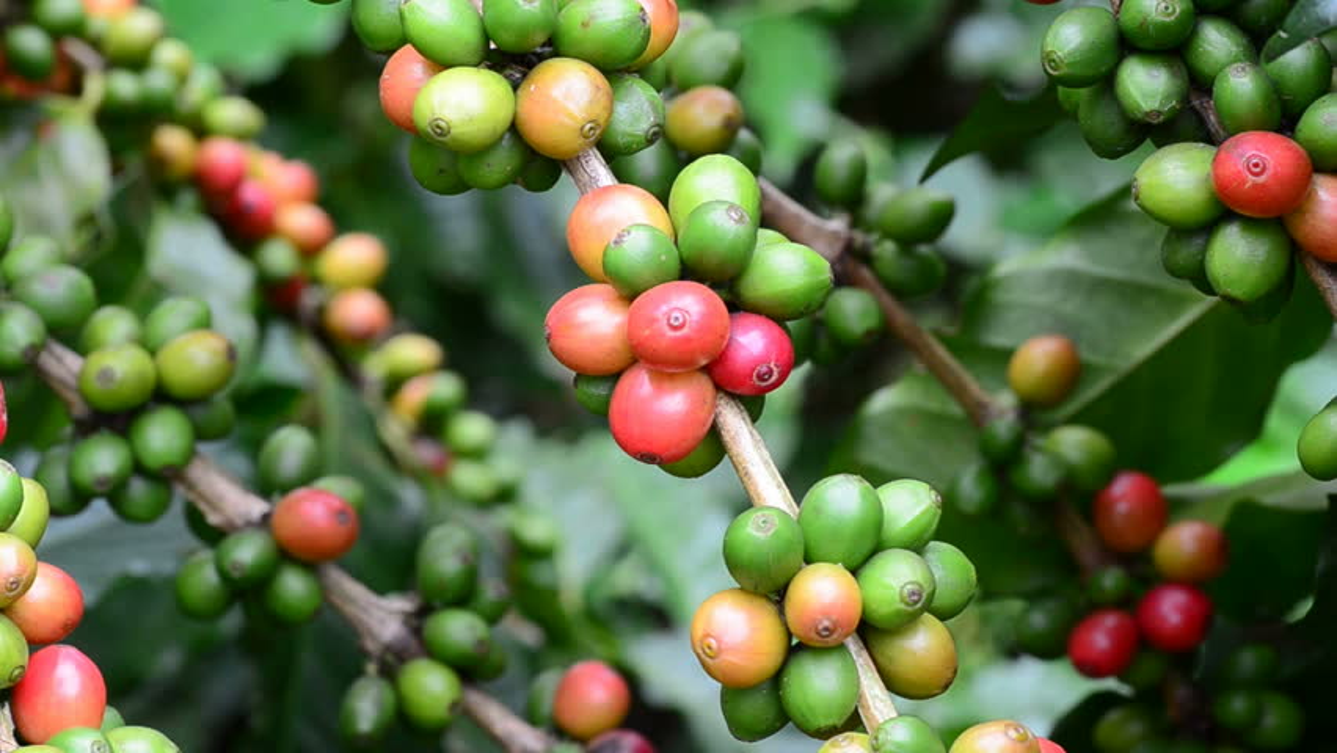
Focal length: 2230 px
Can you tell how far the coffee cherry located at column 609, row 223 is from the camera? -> 29.4 centimetres
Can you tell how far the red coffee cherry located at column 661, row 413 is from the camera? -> 28.8 centimetres
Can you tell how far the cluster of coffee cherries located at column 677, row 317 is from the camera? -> 28.2 centimetres
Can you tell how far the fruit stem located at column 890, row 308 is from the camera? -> 37.9 centimetres
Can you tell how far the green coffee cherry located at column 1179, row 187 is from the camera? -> 30.0 centimetres
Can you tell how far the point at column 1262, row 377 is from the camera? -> 39.7 centimetres
